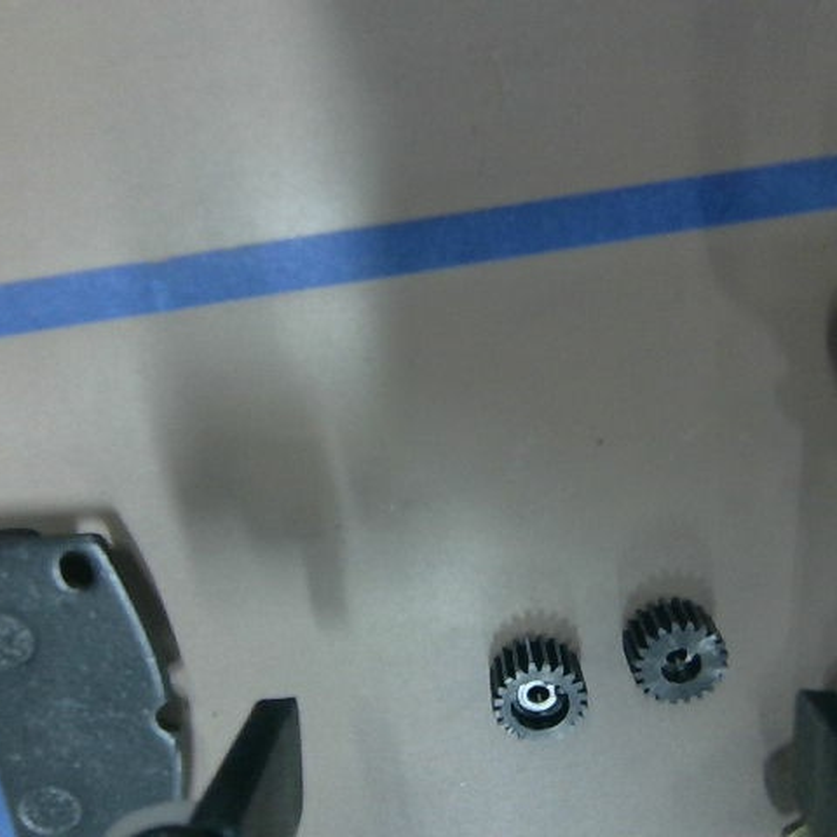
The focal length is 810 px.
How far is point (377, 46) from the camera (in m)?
0.146
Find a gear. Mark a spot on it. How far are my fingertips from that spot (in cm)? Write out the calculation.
Where the fingertips would meet: at (541, 711), depth ≈ 16.0 cm
Gear: at (673, 644), depth ≈ 17.8 cm
Forward = object depth - fingertip depth = 17.8 - 16.0 = 1.8 cm
Right of the fingertips ≈ 3.0 cm
Down from the fingertips ≈ -0.8 cm
Total distance = √(forward² + right² + down²) = √(1.8² + 3.0² + (-0.8)²) = 3.6 cm
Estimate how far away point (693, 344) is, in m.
0.167
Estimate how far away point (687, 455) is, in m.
0.175
